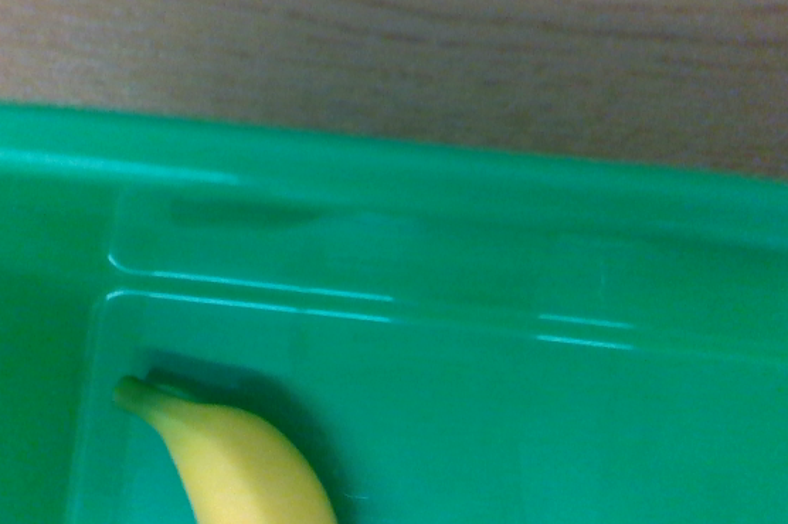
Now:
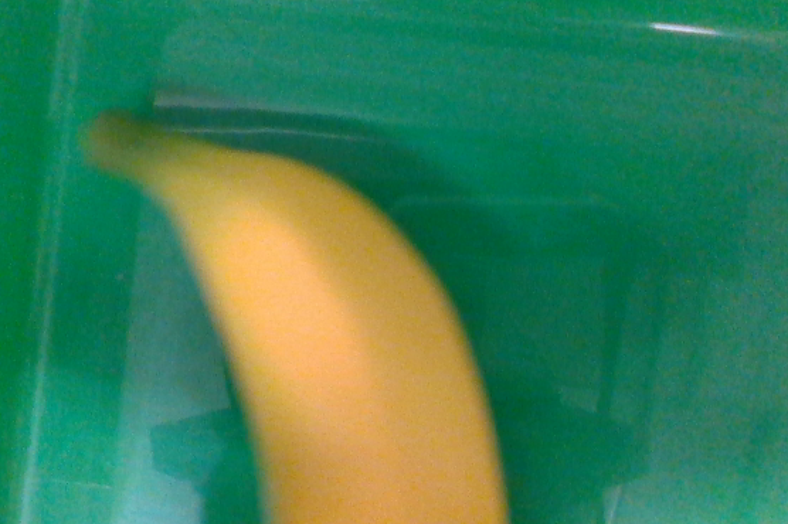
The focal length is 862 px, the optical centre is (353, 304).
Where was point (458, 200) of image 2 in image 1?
[320, 420]
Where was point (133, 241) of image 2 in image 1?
[129, 446]
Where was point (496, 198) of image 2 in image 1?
[342, 419]
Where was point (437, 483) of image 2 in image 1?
out of view
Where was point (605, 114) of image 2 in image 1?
[402, 371]
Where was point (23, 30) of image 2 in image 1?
[68, 335]
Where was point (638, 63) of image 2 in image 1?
[419, 343]
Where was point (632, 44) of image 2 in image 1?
[415, 333]
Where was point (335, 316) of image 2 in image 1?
[241, 502]
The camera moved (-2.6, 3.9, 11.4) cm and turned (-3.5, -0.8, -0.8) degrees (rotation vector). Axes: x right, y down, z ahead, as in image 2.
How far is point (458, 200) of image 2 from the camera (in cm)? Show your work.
In image 1: (320, 420)
Lens distortion: small
Without the rotation = (320, 420) rotated by (3.5, 0.8, 0.8) degrees = (331, 366)
Shift in y = 366 - 200 = 166 px
Pixels from centre = 366 - 304 = 62 px
Depth = (focal length * move down - pixels from centre * move ahead) / shift = (862 * 3.9 - 62 * 11.4) / 166 = (3361.8 - 706.8) / 166 = 2655 / 166 = 16.0 cm
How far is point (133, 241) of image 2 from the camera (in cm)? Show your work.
In image 1: (129, 446)
Lens distortion: small
Without the rotation = (129, 446) rotated by (3.5, 0.8, 0.8) degrees = (142, 389)
Shift in y = 389 - 241 = 148 px
Pixels from centre = 389 - 304 = 85 px
Depth = (focal length * move down - pixels from centre * move ahead) / shift = (862 * 3.9 - 85 * 11.4) / 148 = (3361.8 - 969) / 148 = 2392.8 / 148 = 16.2 cm
